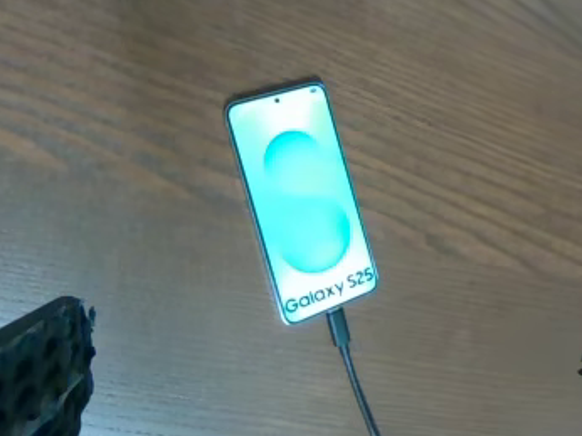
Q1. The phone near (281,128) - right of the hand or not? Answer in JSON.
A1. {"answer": false}

